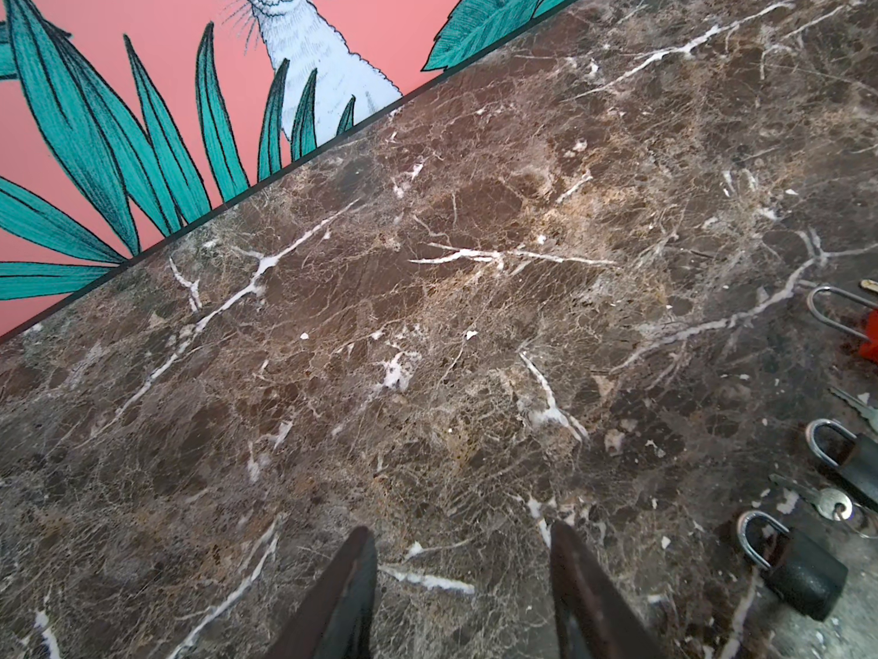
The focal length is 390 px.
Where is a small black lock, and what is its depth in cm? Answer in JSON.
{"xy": [874, 476], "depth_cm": 22.4}
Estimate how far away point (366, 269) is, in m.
0.341
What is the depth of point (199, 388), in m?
0.311
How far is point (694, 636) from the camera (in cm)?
21.3
